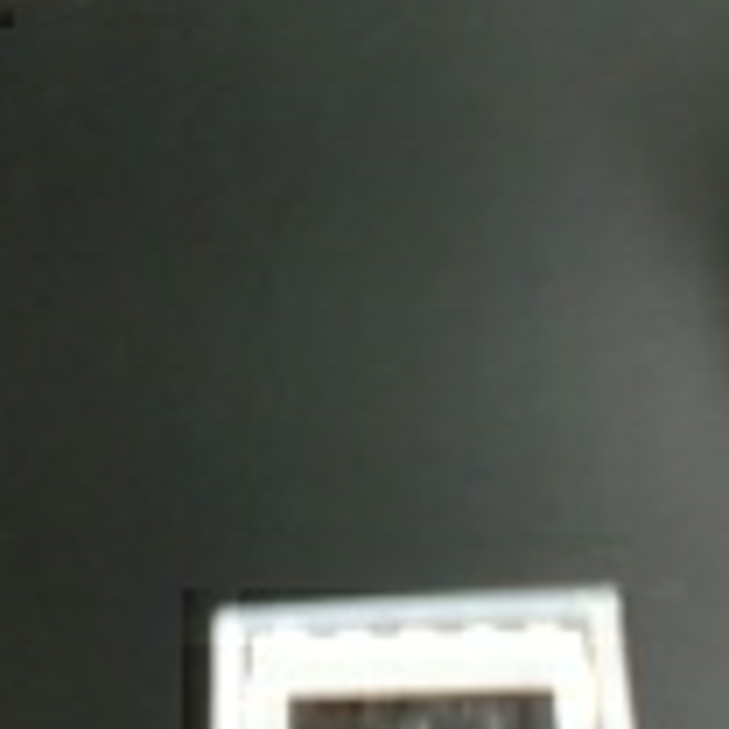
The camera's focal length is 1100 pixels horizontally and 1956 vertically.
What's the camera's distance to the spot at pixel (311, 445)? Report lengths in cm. 13.5 centimeters
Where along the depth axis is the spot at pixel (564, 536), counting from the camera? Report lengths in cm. 13.2 centimeters
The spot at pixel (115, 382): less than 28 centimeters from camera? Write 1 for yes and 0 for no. 1
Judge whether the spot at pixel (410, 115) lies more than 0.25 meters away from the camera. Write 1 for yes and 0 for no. 0
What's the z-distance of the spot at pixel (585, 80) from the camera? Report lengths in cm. 15.5 centimeters
